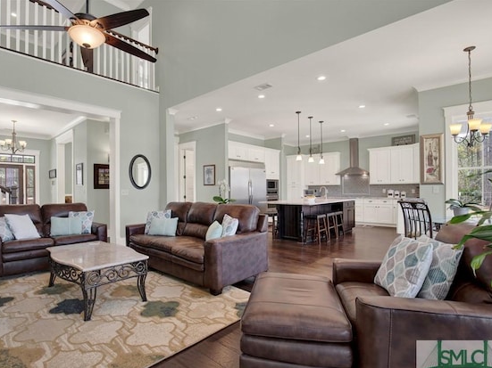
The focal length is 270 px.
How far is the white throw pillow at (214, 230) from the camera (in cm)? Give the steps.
Edges: (214, 221), (214, 239)
Real span ≈ 23.4 cm
Span in the image = 239 - 221 = 18 px
Depth = focal length · real span / span in the image = 270 · 23.4 / 18 = 351.0 cm
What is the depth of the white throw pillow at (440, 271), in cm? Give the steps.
Edges: (435, 239), (435, 300)
Real span ≈ 36.8 cm
Span in the image = 300 - 239 = 61 px
Depth = focal length · real span / span in the image = 270 · 36.8 / 61 = 162.9 cm
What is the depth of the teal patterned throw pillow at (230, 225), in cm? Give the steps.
Edges: (225, 214), (225, 236)
Real span ≈ 28.8 cm
Span in the image = 236 - 214 = 22 px
Depth = focal length · real span / span in the image = 270 · 28.8 / 22 = 353.5 cm
